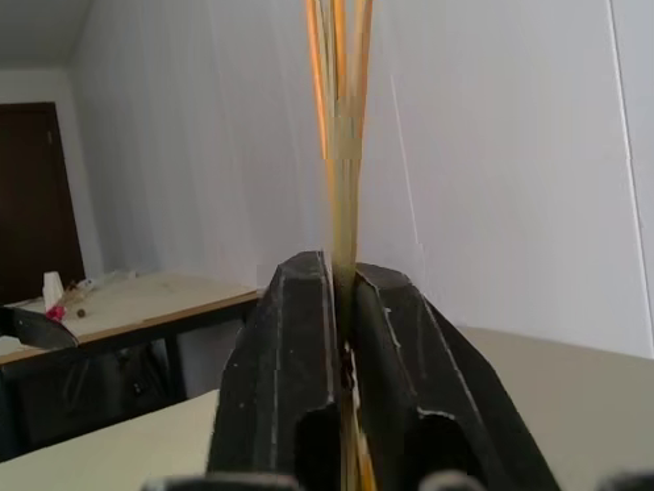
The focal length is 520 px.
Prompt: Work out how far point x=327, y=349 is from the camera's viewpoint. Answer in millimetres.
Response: 65 mm

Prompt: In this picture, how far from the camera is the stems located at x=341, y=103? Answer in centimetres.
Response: 8 cm

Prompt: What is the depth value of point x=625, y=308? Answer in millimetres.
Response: 644 mm

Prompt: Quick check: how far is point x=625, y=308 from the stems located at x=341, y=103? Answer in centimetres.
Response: 67 cm

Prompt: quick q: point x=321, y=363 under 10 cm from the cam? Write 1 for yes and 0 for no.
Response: 1

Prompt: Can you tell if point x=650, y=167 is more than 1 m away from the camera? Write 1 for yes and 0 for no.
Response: 0

